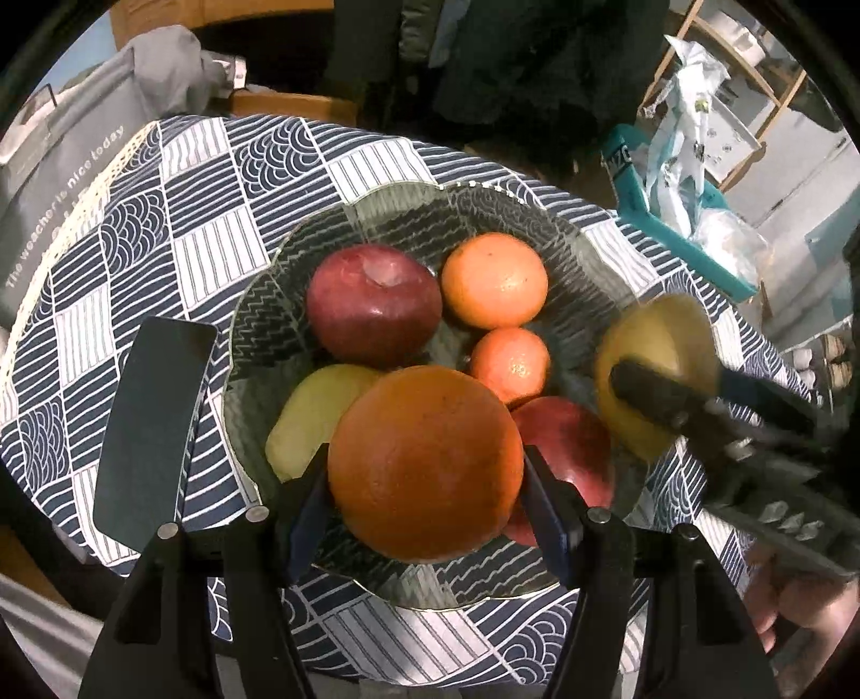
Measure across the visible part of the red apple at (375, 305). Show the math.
True size ≈ 7.1 cm
Edge pixels: (306, 292), (440, 318)
Size in the image = sqrt((440 - 306)^2 + (318 - 292)^2) = 136 px
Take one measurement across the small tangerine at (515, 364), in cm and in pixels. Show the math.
True size ≈ 4.4 cm
Edge pixels: (483, 337), (543, 389)
Size in the image = sqrt((543 - 483)^2 + (389 - 337)^2) = 79 px
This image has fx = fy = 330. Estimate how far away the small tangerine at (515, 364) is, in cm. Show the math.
Depth = focal length * true size / size in the image = 330 * 4.4 / 79 = 18.4 cm
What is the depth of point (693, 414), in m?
0.082
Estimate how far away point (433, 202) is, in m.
0.220
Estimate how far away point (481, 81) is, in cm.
30.4
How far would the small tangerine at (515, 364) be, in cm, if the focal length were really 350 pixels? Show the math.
Depth = focal length * true size / size in the image = 350 * 4.4 / 79 = 19.5 cm
